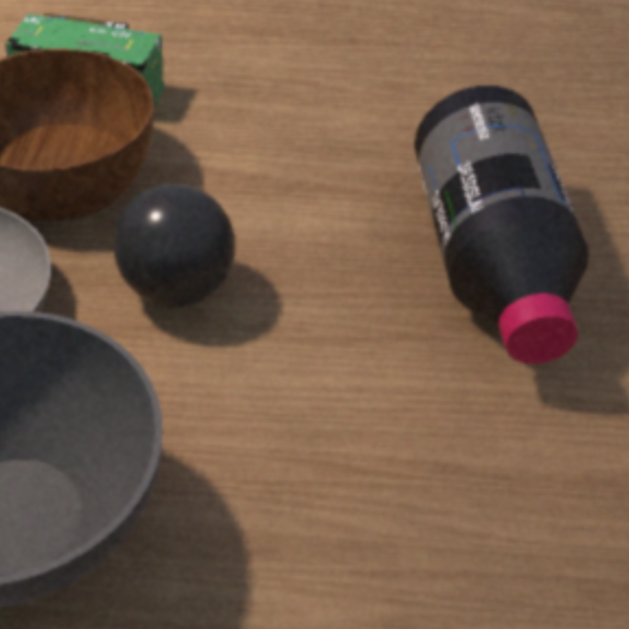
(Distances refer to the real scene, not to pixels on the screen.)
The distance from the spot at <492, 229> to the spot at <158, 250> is 14cm.
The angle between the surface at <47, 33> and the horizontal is 0°.
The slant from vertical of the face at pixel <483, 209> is 54°.
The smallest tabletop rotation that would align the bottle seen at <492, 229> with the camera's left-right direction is 85°.
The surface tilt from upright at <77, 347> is 10°.
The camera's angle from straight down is 44°.
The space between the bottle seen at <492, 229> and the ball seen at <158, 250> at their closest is 10cm.
